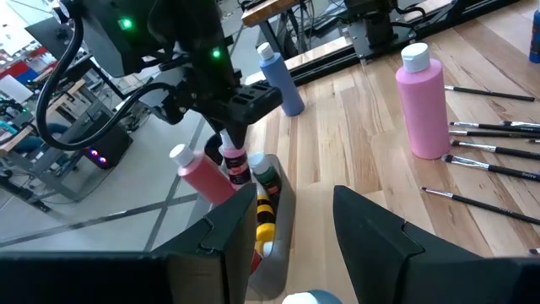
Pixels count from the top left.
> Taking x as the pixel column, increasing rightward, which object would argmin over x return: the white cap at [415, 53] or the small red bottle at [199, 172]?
The small red bottle
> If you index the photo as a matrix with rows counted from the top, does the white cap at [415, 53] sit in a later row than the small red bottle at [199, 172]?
No
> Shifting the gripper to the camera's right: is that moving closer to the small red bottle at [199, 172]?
No
